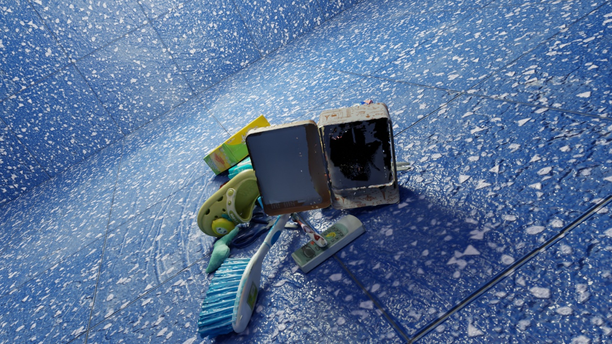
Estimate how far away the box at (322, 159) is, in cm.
80.7
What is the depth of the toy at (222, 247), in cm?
91.6
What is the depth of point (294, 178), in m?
0.932
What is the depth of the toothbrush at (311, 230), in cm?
81.9
